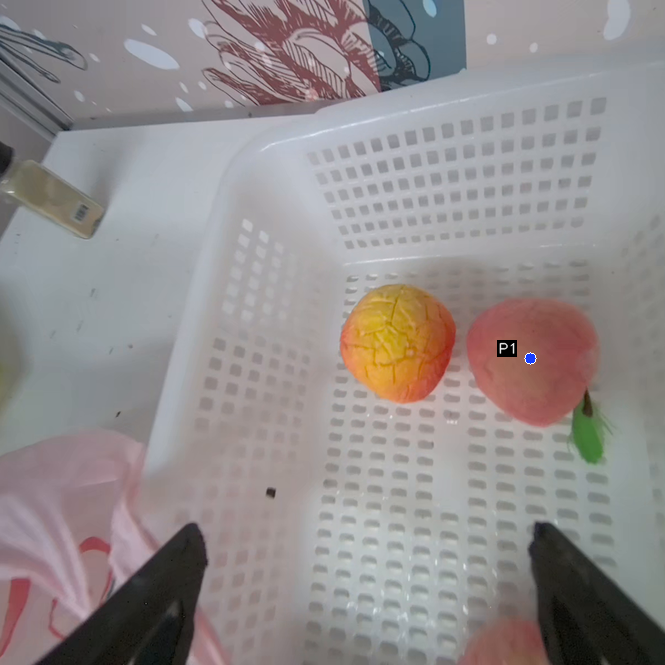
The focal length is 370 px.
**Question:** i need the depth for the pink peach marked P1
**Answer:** 18.0 cm

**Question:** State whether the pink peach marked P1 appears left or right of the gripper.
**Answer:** right

